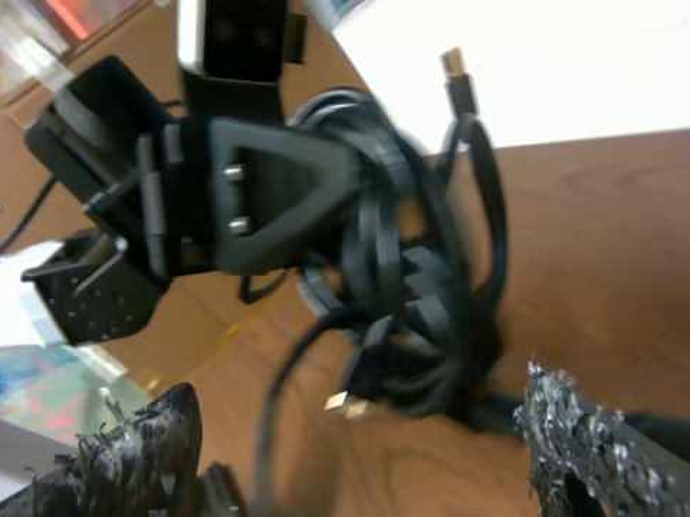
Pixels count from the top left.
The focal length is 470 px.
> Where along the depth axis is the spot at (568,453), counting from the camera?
0.072 m or so.
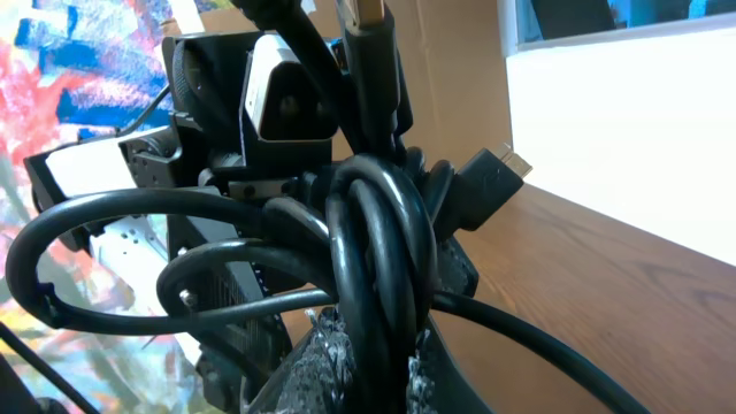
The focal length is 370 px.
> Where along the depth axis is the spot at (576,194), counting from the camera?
0.907 m or so.
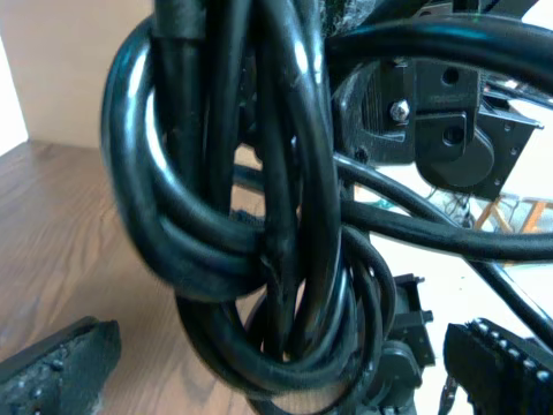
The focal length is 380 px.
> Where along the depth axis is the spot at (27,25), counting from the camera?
0.793 m or so.
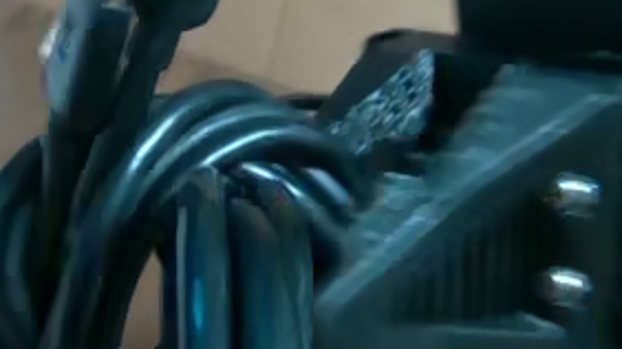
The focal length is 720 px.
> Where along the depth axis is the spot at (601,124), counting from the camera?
0.153 m or so.
